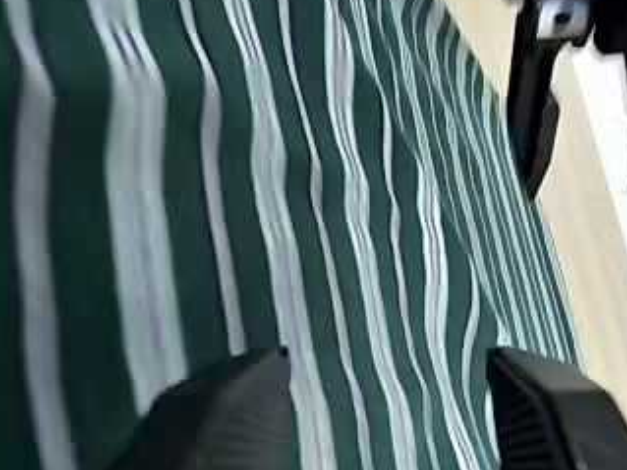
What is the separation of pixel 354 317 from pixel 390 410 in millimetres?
34

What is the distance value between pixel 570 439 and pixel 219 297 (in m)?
0.097

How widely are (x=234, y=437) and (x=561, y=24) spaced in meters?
0.221

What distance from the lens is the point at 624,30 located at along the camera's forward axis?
21.7cm

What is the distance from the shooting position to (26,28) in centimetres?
12.5

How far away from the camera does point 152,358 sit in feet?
0.400

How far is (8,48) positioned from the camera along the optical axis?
0.119m

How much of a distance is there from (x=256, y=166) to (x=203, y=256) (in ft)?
0.128

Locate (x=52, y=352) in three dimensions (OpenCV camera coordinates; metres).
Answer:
(-0.047, 0.021, 0.106)

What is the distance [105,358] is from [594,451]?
0.087 metres

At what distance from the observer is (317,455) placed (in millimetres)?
160

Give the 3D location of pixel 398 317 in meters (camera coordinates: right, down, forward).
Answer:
(0.032, 0.031, 0.223)

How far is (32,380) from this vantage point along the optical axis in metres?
0.102

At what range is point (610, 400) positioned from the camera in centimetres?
7.0

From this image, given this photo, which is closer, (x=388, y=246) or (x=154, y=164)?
(x=154, y=164)

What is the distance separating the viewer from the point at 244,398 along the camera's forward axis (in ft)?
0.255

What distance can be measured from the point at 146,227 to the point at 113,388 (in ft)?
0.120

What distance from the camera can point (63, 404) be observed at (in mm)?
104

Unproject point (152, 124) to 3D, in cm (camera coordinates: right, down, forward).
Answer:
(-3.7, -2.4, 14.2)
